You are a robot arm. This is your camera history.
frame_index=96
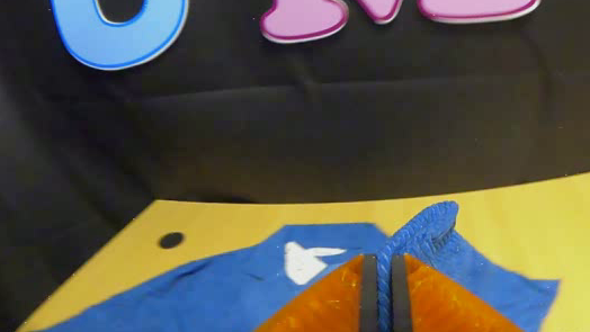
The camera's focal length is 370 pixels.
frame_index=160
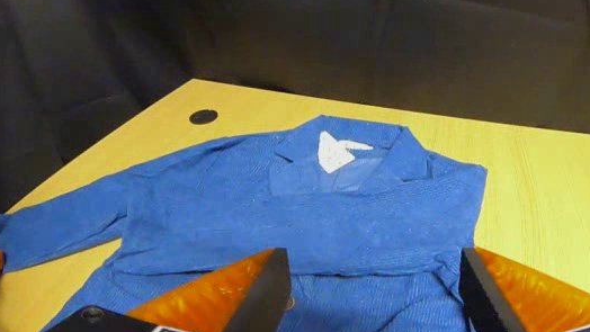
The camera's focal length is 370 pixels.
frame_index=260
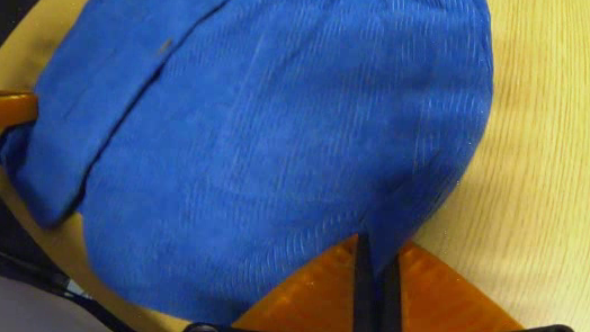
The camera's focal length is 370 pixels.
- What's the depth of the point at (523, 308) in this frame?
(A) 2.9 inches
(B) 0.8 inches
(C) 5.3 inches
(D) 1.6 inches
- (C)
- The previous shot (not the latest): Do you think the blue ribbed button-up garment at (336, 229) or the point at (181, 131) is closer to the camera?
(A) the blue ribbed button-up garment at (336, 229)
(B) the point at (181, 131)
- (A)
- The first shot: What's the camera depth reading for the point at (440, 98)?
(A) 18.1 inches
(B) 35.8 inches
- (A)
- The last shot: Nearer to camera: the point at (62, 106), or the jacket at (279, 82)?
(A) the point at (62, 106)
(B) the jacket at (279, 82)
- (B)
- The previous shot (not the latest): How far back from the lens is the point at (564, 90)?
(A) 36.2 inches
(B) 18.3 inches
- (B)
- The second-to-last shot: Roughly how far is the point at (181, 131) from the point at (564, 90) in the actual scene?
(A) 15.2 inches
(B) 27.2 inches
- (B)
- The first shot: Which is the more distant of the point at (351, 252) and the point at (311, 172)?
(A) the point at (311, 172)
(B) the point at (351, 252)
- (A)
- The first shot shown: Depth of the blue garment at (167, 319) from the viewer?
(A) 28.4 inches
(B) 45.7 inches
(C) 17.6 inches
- (C)
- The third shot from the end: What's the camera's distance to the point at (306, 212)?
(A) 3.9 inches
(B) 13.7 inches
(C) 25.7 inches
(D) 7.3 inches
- (C)
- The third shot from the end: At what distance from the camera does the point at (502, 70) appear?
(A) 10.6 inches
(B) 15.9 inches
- (B)
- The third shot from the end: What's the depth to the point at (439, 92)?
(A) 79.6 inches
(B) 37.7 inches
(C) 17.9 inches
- (C)
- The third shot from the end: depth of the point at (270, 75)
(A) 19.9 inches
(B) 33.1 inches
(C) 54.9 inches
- (A)
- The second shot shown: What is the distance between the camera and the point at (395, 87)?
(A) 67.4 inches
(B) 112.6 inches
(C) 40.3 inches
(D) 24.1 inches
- (D)
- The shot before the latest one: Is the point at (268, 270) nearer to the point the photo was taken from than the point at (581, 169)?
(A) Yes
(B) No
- (A)
